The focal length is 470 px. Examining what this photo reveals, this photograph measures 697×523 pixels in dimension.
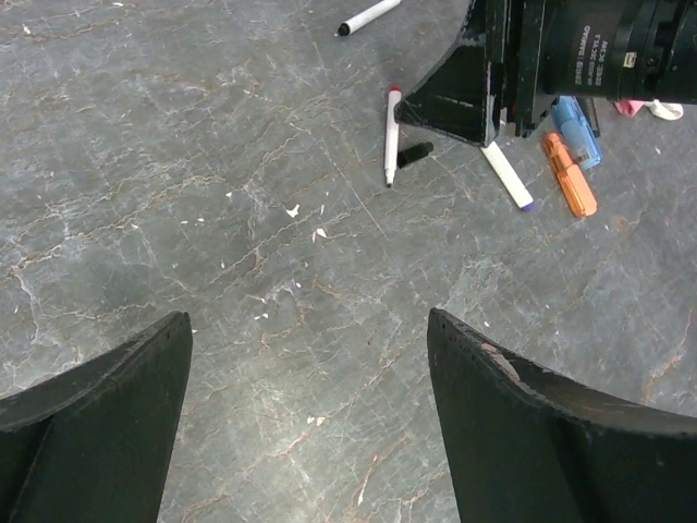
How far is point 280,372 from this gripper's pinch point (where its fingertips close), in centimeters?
16.8

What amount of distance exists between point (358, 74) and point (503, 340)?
246mm

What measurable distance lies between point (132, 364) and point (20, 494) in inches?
1.54

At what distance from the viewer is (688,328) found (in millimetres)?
515

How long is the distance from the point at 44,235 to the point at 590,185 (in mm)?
476

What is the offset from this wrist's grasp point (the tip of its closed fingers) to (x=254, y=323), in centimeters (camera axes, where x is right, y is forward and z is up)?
(-4.9, 15.4, -2.1)

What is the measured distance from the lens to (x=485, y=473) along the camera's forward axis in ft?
0.331

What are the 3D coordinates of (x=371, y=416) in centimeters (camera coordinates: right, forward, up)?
(1.6, 32.9, -10.8)

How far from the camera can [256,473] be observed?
0.287m

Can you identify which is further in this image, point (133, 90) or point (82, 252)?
point (133, 90)

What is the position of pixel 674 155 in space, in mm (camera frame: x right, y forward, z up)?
(372, 564, 122)

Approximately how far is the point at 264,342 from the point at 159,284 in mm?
75

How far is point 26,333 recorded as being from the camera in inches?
9.59

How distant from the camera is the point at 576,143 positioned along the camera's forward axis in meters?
0.462

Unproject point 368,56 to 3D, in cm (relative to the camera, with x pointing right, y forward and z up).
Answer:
(1.6, 38.6, 16.8)

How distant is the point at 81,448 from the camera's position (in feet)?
0.243

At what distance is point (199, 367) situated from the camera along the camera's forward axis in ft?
0.926

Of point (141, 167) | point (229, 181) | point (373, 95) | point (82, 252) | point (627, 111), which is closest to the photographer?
point (82, 252)

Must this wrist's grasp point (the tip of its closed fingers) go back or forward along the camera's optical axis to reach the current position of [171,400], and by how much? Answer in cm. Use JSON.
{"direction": "back", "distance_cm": 2.6}

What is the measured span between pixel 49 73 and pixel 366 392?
28.9cm

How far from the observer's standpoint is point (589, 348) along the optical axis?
0.441 metres

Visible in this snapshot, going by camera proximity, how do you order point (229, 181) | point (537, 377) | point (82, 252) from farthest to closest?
point (229, 181) → point (82, 252) → point (537, 377)

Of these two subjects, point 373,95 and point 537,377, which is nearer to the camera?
point 537,377

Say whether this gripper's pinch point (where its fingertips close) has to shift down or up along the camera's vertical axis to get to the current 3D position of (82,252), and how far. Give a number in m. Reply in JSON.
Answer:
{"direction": "up", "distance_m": 0.024}

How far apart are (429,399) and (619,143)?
1.184 ft

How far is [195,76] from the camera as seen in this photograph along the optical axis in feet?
1.032

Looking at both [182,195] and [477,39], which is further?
[182,195]
